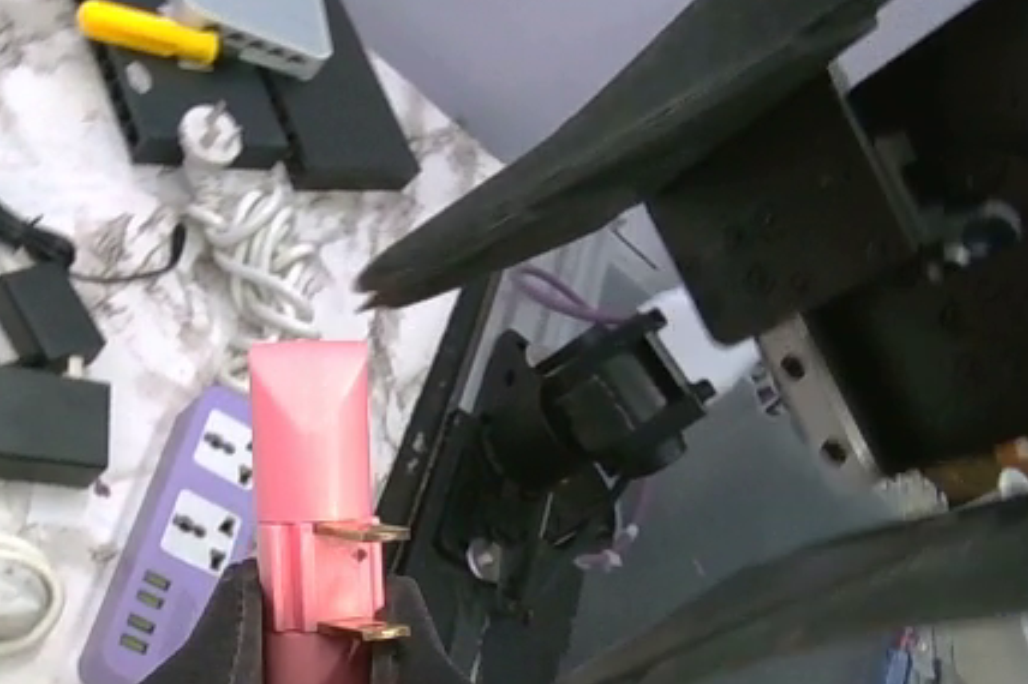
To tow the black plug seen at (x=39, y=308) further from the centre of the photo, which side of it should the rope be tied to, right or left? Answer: Left
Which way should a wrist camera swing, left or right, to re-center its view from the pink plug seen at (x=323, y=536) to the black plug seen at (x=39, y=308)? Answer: Left
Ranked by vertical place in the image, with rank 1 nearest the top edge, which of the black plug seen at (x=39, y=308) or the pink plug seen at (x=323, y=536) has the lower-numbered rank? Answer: The black plug
